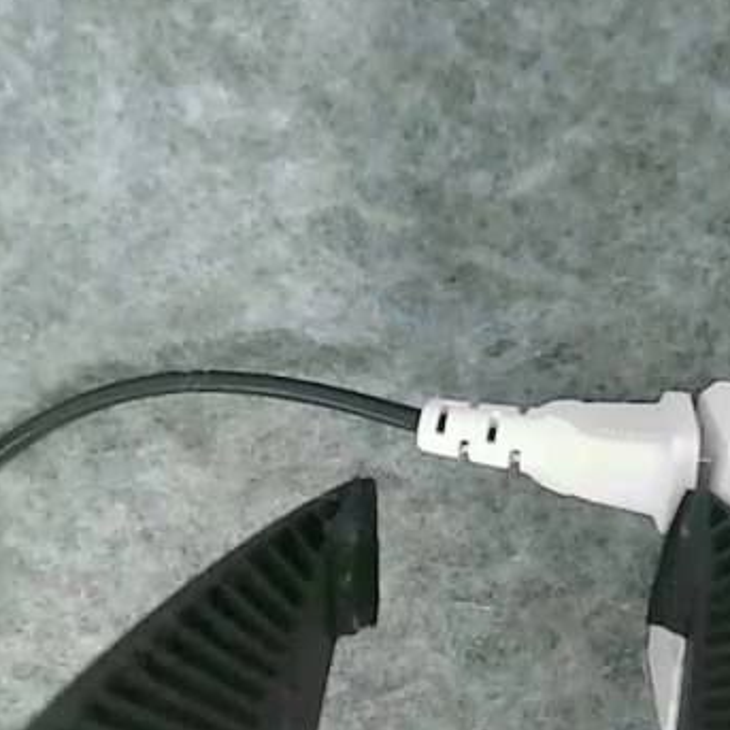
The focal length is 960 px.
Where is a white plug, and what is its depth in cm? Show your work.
Position in the image: (577, 448)
Opposite edges: (465, 460), (694, 460)
Size in the image = 694 - 465 = 229 px
Physical size ≈ 3.3 cm
Depth = focal length × physical size / size in the image = 960 × 3.3 / 229 = 13.8 cm
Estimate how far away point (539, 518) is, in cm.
15.1
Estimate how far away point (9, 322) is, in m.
0.146
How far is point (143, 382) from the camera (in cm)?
14.6
